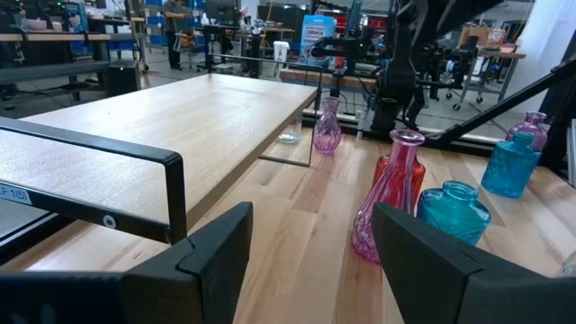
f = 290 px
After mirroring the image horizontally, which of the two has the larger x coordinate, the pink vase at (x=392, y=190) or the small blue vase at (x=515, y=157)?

the pink vase

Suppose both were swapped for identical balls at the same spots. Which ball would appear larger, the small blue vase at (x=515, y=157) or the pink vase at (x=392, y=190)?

the pink vase

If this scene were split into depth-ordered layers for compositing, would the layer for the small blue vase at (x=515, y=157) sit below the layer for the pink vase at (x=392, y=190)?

yes

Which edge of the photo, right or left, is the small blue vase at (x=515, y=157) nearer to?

right

